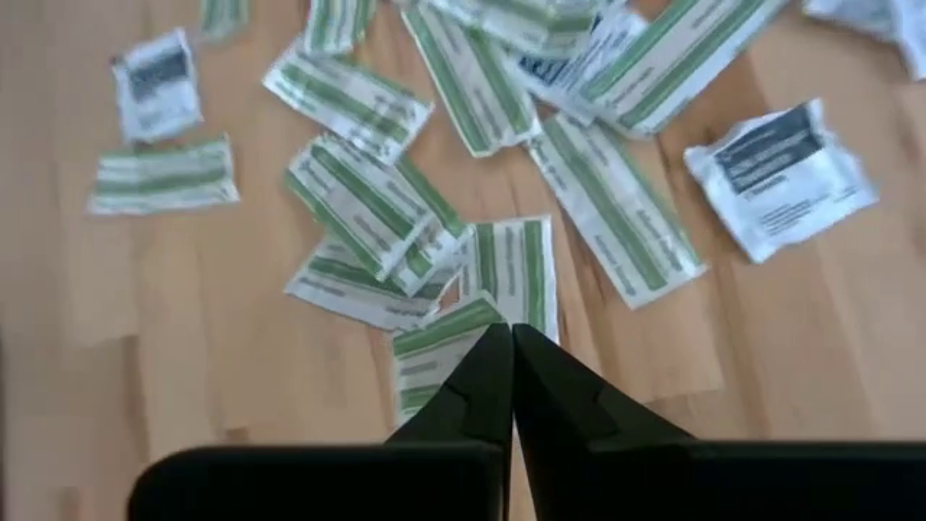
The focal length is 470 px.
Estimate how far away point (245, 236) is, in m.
0.229
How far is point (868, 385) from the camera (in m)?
0.166
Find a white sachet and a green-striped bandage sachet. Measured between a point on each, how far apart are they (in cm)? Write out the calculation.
White sachet: at (783, 180), depth ≈ 17.6 cm
Green-striped bandage sachet: at (625, 219), depth ≈ 19.0 cm
Offset across the image ≈ 5.8 cm
Depth offset = 19.0 - 17.6 = 1.4 cm
Straight-line distance = √(offset across the image² + depth offset²) = √(5.8² + 1.4²) = 6.0 cm
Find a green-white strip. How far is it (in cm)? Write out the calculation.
Pixel: (352, 100)
Edge pixels: (328, 127), (363, 69)
Size in pixels = √((363 - 328)² + (127 - 69)²) = 68 px
Physical size ≈ 3.2 cm
Distance from the camera = focal length · physical size / size in pixels = 470 · 3.2 / 68 = 22.1 cm
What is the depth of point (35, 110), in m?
0.271
